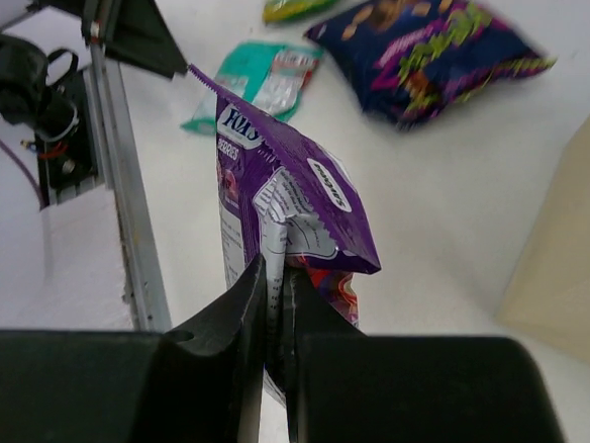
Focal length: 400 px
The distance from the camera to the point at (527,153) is 16.1 inches.
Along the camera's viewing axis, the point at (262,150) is 5.7 inches out.
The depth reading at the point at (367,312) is 15.3 inches.
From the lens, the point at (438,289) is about 15.0 inches away.
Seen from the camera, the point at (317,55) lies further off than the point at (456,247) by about 4.5 inches.
